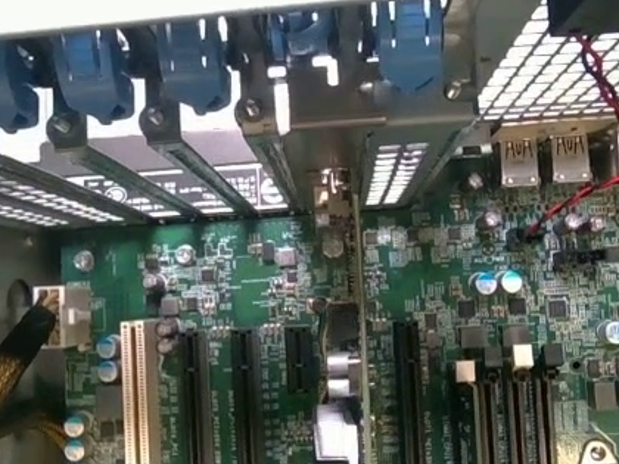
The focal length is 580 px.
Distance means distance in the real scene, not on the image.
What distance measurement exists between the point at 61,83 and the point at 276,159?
0.171 feet

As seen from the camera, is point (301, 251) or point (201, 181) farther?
point (301, 251)

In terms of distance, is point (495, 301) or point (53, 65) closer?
point (53, 65)

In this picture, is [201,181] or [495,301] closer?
[201,181]

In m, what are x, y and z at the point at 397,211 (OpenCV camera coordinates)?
(0.034, -0.008, 0.227)

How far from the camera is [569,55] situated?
0.466 ft

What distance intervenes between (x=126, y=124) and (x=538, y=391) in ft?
0.56

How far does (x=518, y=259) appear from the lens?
0.22m

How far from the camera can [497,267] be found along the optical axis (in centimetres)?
22.2

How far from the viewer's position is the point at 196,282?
228 millimetres

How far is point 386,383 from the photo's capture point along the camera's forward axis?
0.22m

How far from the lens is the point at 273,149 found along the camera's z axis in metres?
0.13

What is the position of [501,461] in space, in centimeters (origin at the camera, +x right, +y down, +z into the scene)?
(7.1, 8.5, 21.1)

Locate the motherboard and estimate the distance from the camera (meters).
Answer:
(252, 276), 0.227 meters

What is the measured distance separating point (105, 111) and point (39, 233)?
0.13 meters

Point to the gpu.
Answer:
(342, 366)

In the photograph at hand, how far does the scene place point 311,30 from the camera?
113 mm

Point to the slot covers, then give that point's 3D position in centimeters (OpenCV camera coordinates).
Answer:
(106, 171), at (-5.1, -1.5, 14.5)

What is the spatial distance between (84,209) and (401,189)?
106mm

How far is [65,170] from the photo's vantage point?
14.6 centimetres
